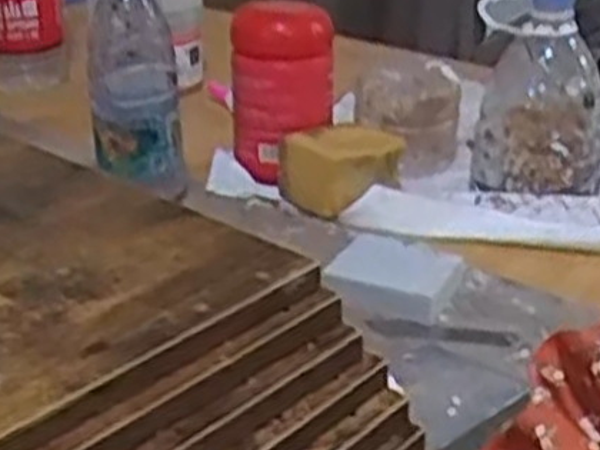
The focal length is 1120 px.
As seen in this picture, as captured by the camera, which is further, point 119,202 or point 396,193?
point 396,193

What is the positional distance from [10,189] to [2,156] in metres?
0.04

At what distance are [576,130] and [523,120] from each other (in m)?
0.04

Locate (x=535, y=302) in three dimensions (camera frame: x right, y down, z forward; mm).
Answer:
(155, 51, 748)

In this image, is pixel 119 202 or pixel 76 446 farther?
pixel 119 202

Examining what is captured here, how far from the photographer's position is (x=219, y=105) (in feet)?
3.76

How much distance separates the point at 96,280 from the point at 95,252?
2.2 centimetres

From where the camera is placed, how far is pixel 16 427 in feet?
1.11

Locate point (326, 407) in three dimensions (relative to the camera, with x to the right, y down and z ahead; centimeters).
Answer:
(1.0, 6.8, 41.2)

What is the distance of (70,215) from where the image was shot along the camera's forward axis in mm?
475

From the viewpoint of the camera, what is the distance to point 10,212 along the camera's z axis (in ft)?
1.57

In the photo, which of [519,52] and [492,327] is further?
[519,52]

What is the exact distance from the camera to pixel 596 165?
876 millimetres

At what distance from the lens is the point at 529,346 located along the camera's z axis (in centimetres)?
70.2

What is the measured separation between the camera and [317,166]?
33.87 inches

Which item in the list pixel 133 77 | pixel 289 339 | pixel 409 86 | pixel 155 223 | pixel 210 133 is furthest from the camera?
pixel 210 133

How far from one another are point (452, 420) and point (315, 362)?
19.4 cm

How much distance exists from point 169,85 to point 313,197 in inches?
5.44

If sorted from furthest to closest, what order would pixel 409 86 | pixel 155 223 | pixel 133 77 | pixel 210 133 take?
1. pixel 210 133
2. pixel 409 86
3. pixel 133 77
4. pixel 155 223

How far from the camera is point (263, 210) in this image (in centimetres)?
86.8

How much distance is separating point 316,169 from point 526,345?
233mm

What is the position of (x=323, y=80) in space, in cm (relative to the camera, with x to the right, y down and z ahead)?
(1.9, -11.6, 90.4)

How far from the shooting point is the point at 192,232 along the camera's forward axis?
1.481 ft
